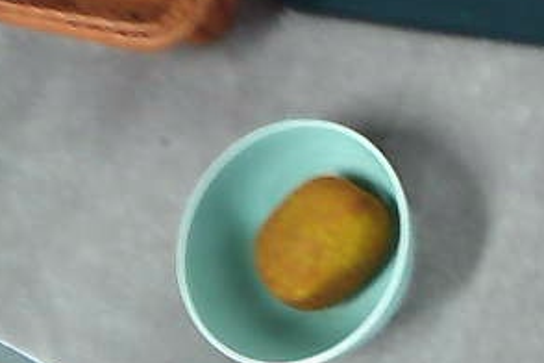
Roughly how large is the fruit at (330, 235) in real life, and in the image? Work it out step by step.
True span ≈ 6.8 cm
Edges: (273, 294), (372, 194)
Span in pixels = √((372 − 273)² + (294 − 194)²) = 141 px
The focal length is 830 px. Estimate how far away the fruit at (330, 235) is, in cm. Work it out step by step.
Distance = focal length × true span / span in pixels = 830 × 6.8 / 141 = 40.0 cm
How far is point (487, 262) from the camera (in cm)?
39.8
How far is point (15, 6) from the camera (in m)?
0.517
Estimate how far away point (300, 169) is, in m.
0.435
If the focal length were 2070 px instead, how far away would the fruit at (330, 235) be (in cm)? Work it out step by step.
Distance = focal length × true span / span in pixels = 2070 × 6.8 / 141 = 99.8 cm
